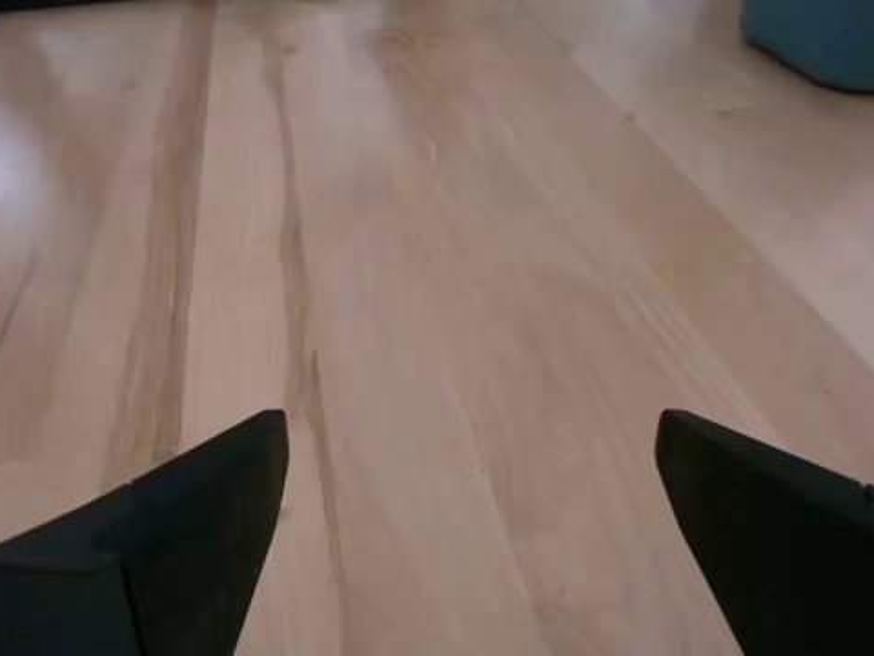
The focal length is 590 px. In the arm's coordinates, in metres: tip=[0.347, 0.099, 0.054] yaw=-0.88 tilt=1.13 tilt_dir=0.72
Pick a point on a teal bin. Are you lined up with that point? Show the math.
Teal bin: at (862, 44)
Where the gripper would land if lowered straight down: (468, 575)
Offset right in the image ≈ 0.227 m
Offset up in the image ≈ 0.268 m
Image right, in the arm's axes = (cos(yaw), sin(yaw)) = (cos(-0.88), sin(-0.88)) = (0.637, -0.771)
Image up, in the arm's axes = (-sin(yaw), cos(yaw)) = (0.771, 0.637)
Move = offset right × image right + offset up × image up = 0.227 × (0.637, -0.771) + 0.268 × (0.771, 0.637) = (0.351, -0.004) m
Goal = tip + move = (0.347, 0.099) + (0.351, -0.004) = (0.698, 0.095) m
Length of the move = √(0.351² + (-0.004)²) = 0.351 m
Lined up (within 0.02 m)? 0.351 ≥ 0.02, so no
